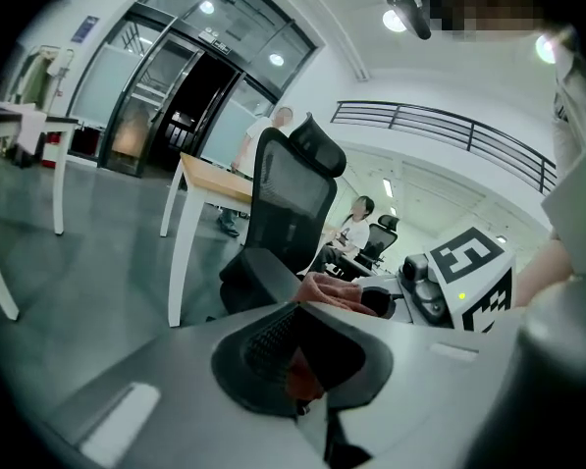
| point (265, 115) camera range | 259.1 centimetres |
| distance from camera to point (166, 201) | 162.9 centimetres |
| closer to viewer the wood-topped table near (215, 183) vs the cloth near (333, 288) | the cloth |
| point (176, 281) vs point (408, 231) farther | point (408, 231) |
